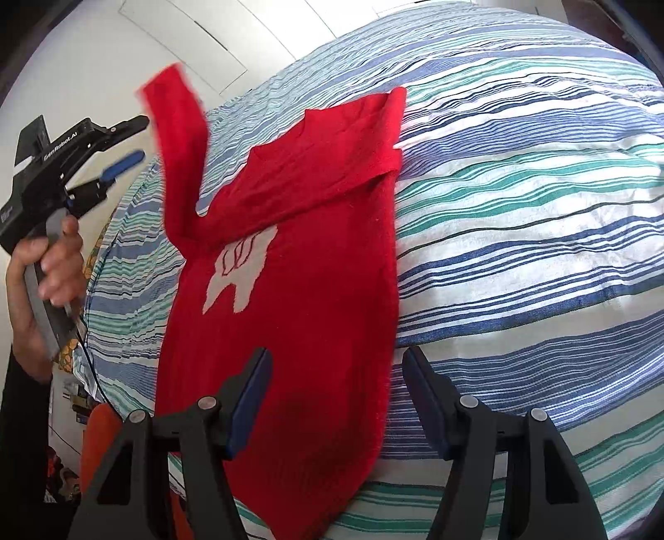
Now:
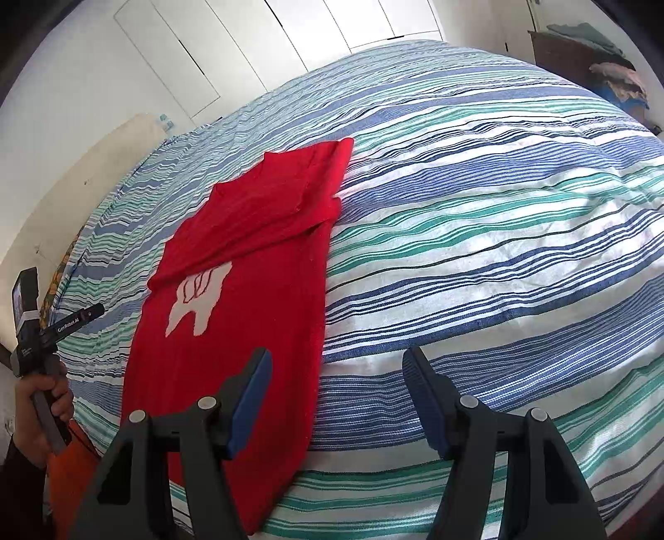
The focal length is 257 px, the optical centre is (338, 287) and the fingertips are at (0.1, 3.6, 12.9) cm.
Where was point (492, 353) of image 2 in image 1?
[594, 339]
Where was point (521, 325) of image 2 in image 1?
[622, 306]
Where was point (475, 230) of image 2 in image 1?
[564, 189]
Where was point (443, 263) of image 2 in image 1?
[535, 226]
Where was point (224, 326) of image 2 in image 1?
[269, 301]
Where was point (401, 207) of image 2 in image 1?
[474, 160]
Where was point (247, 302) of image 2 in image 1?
[297, 271]
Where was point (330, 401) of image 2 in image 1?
[406, 397]
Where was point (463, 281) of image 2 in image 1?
[560, 248]
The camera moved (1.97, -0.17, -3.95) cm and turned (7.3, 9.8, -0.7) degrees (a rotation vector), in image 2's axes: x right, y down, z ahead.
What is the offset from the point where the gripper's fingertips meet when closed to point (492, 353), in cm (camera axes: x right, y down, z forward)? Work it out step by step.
Same point in image 1: (594, 339)
Lens distortion: too large to triangulate
Estimated depth ≈ 13.4 cm
Right of the camera ≈ 9.4 cm
Down from the camera ≈ 4.0 cm
From the fingertips = (right, down, depth) - fingertips = (9.4, 4.0, 13.4) - (0.1, 3.6, 12.9) = (9.3, 0.4, 0.5) cm
Would closing now pinch that exact spot? no
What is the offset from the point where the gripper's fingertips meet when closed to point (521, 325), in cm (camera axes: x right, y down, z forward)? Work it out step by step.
Same point in image 1: (622, 306)
Lens distortion: too large to triangulate
Estimated depth ≈ 13.5 cm
Right of the camera ≈ 11.9 cm
Down from the camera ≈ 2.4 cm
From the fingertips = (right, down, depth) - fingertips = (11.9, 2.4, 13.5) - (0.1, 3.6, 12.9) = (11.8, -1.2, 0.6) cm
Would closing now pinch that exact spot? no
